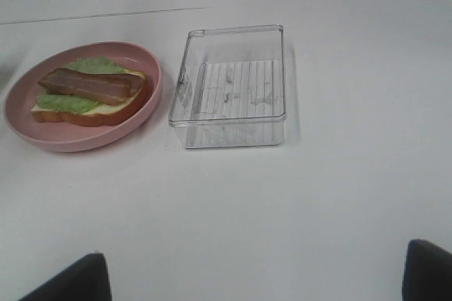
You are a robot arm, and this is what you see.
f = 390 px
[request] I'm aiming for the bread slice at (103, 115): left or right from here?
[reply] Left.
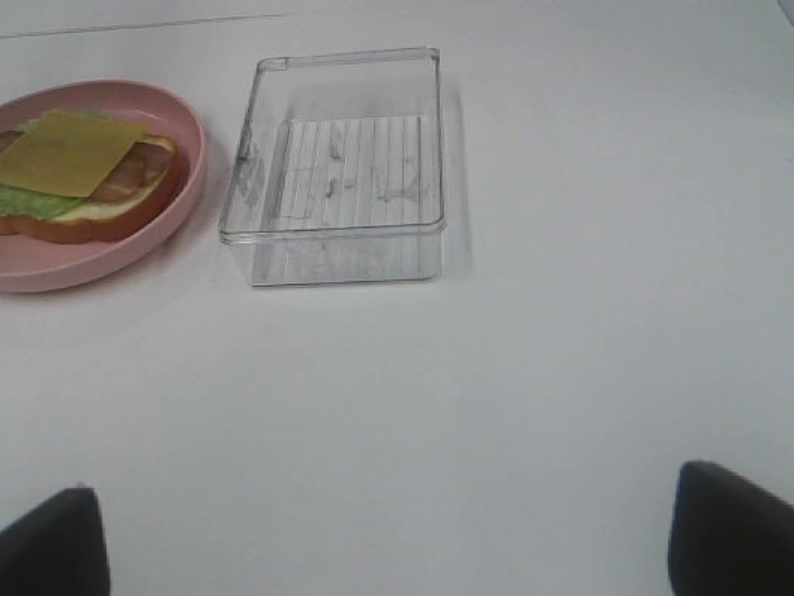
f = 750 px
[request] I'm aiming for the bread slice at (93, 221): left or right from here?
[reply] Left.
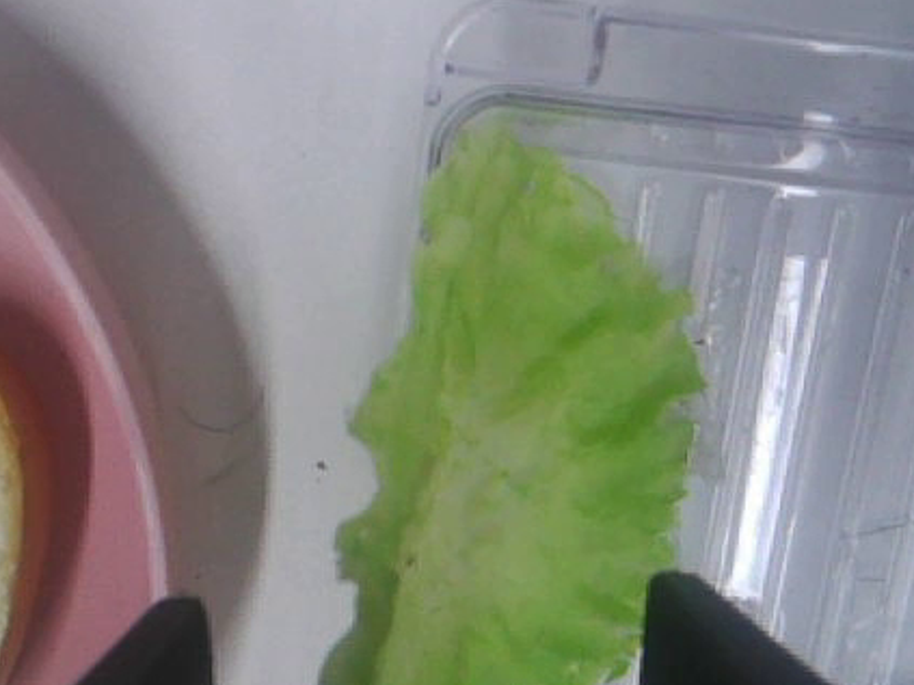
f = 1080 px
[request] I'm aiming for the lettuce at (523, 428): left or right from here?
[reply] Right.
